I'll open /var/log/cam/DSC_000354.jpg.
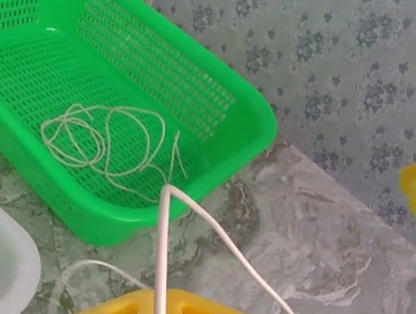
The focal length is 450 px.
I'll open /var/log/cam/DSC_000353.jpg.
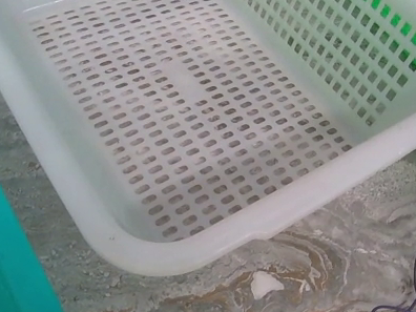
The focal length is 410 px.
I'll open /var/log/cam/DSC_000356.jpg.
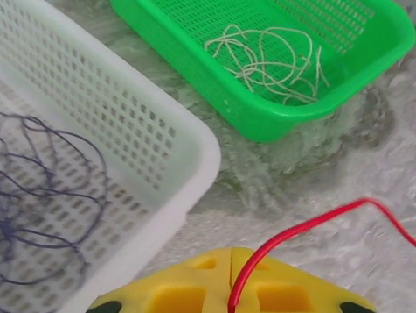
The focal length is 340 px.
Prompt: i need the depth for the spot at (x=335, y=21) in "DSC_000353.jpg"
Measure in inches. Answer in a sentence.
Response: The spot at (x=335, y=21) in "DSC_000353.jpg" is at a depth of 13.1 inches.

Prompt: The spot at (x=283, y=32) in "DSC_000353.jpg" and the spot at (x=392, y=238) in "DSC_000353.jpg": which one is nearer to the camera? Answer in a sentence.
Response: Of the two, the spot at (x=283, y=32) in "DSC_000353.jpg" and the spot at (x=392, y=238) in "DSC_000353.jpg", the one nearest the camera is the spot at (x=392, y=238) in "DSC_000353.jpg".

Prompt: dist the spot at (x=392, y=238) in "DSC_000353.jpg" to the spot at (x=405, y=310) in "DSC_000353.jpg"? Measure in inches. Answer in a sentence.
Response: The spot at (x=392, y=238) in "DSC_000353.jpg" and the spot at (x=405, y=310) in "DSC_000353.jpg" are 2.1 inches apart.

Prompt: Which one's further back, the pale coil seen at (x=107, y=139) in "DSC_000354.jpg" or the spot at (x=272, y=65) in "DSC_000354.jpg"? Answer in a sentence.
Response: Of the pale coil seen at (x=107, y=139) in "DSC_000354.jpg" and the spot at (x=272, y=65) in "DSC_000354.jpg", the one farther from the camera is the spot at (x=272, y=65) in "DSC_000354.jpg".

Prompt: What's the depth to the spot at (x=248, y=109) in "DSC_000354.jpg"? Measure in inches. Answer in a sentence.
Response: Along the camera's viewing axis, the spot at (x=248, y=109) in "DSC_000354.jpg" is 19.4 inches out.

